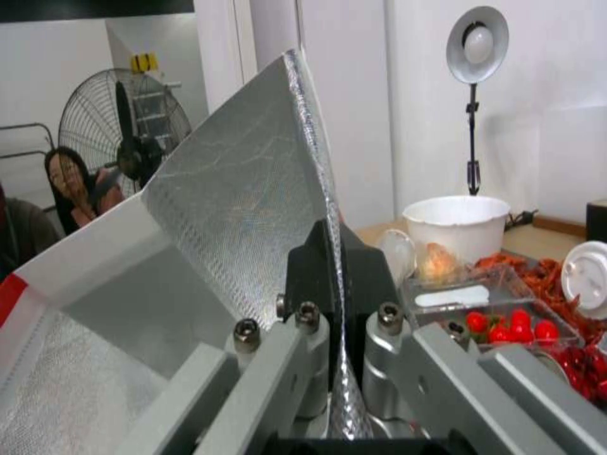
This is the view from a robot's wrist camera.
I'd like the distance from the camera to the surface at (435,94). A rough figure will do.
117 centimeters
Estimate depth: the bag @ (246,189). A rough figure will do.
19 centimeters
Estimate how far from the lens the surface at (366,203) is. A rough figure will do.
145 centimeters
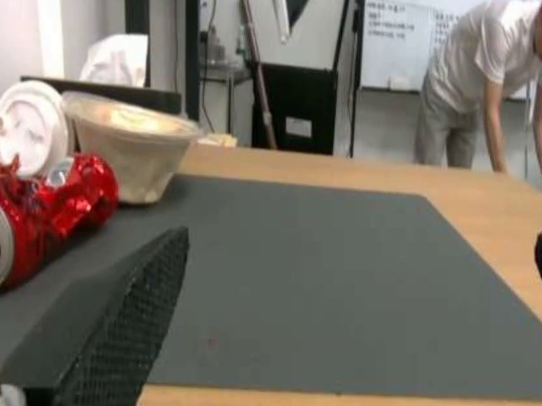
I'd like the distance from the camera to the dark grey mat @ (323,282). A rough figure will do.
34 centimeters
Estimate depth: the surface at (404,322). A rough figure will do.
28 centimeters
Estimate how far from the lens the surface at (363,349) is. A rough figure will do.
25 centimeters
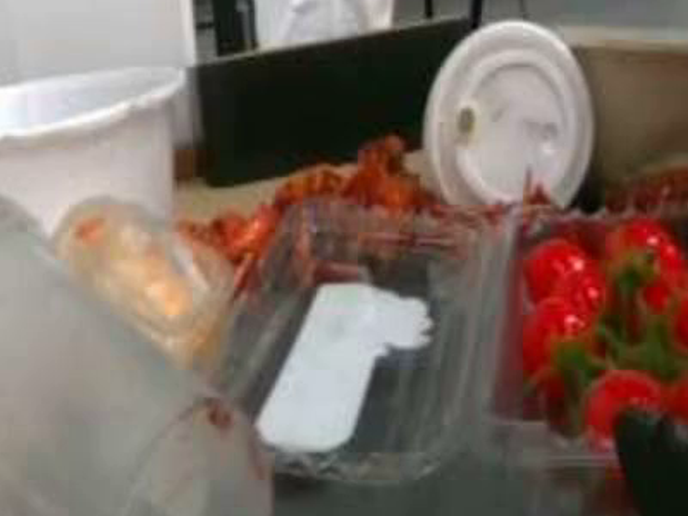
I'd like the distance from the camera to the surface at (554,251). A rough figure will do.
38 centimeters
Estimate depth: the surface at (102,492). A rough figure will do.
19 centimeters
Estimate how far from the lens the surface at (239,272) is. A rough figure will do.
42 centimeters
